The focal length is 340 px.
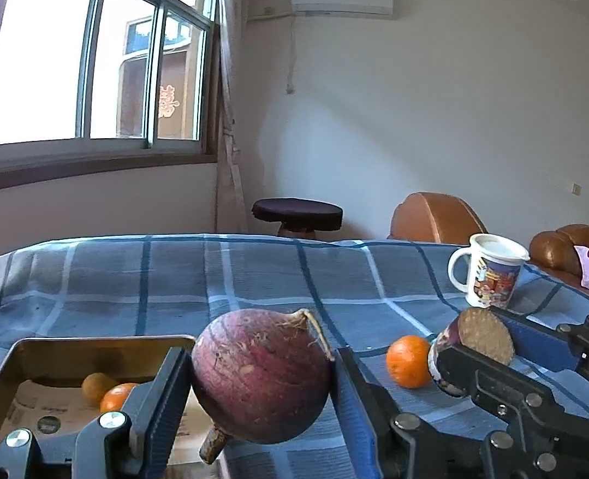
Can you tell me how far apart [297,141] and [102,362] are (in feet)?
8.330

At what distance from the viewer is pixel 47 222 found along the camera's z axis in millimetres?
1041

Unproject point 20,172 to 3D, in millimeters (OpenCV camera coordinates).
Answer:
(-950, -264, 877)

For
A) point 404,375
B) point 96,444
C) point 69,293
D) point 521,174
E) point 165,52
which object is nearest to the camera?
point 96,444

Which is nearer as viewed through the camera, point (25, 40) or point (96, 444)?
point (96, 444)

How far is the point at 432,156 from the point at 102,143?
7.239ft

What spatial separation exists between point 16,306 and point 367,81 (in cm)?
259.9

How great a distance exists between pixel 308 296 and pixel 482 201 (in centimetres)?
246.1

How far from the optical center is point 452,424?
218 mm

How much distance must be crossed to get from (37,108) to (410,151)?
2.375 metres

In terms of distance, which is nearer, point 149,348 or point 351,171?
point 149,348

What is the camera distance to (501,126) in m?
2.171

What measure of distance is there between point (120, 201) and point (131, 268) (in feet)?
4.279

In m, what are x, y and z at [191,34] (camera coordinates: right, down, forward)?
(-0.681, -1.494, 2.004)

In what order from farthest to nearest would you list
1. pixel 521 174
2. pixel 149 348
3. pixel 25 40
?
pixel 521 174
pixel 25 40
pixel 149 348

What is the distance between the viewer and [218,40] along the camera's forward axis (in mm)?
2144

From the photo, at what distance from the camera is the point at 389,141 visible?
242.8cm

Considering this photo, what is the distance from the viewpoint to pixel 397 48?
7.307 ft

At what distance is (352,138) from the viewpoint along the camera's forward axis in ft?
8.178

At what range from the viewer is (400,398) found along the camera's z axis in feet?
0.823

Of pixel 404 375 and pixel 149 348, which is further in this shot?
pixel 404 375

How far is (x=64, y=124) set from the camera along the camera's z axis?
1.144 meters

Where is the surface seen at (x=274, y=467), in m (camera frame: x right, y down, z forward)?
(-0.009, 0.139, 0.172)
